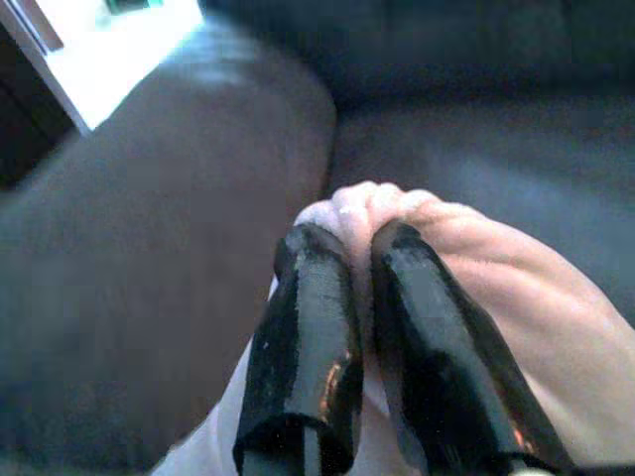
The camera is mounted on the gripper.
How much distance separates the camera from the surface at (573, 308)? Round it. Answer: 10 centimetres or so.
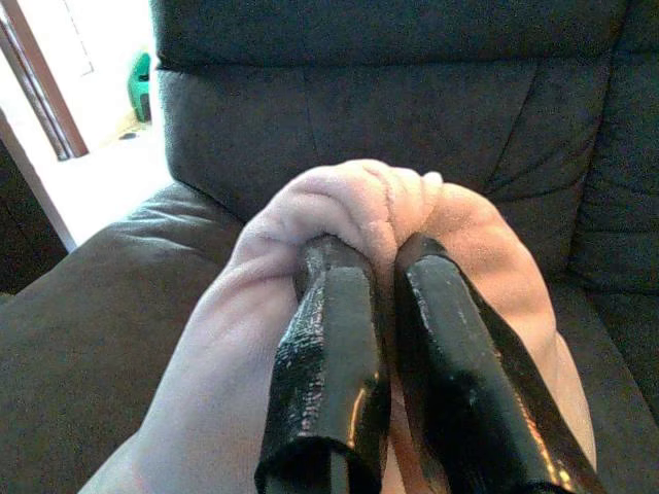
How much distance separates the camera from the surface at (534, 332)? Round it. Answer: 11 centimetres or so.
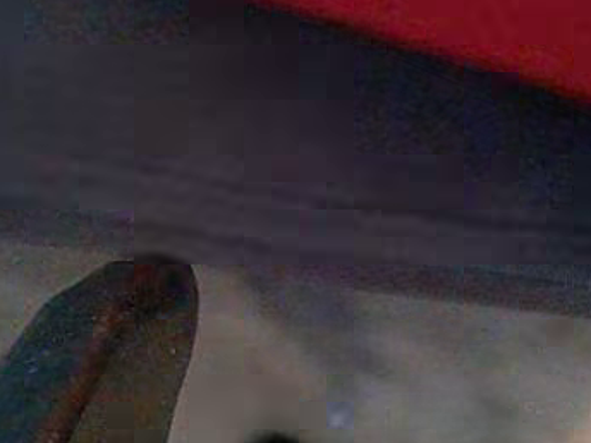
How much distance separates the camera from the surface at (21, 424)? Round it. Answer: 6 centimetres or so.
